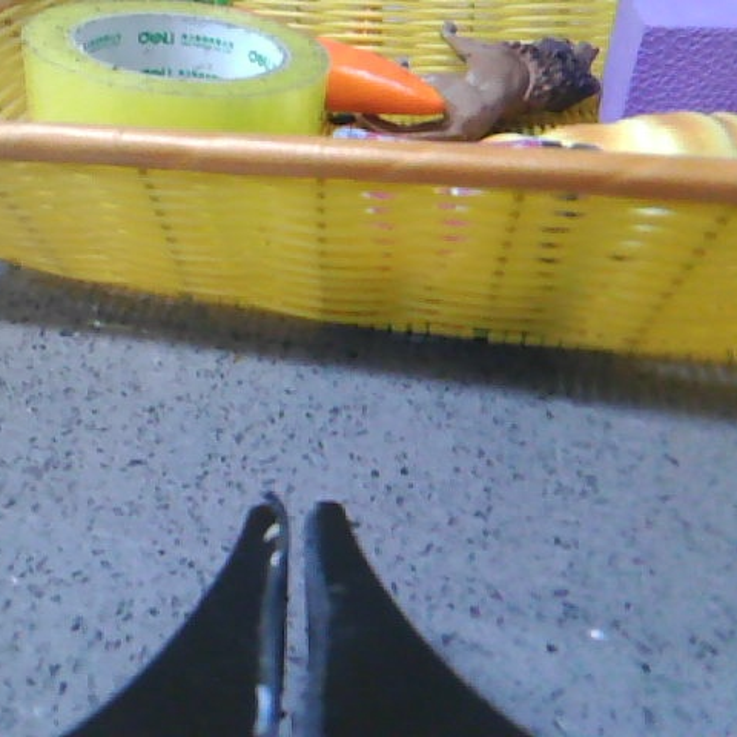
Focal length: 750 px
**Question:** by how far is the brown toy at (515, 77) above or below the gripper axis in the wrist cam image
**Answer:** up 6.7 cm

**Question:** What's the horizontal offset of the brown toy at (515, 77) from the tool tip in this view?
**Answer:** right 10.6 cm

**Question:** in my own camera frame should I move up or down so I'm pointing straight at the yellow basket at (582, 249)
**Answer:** up

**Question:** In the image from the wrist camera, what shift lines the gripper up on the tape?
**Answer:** left 5.5 cm and up 8.0 cm

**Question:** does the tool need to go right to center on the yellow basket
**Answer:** yes

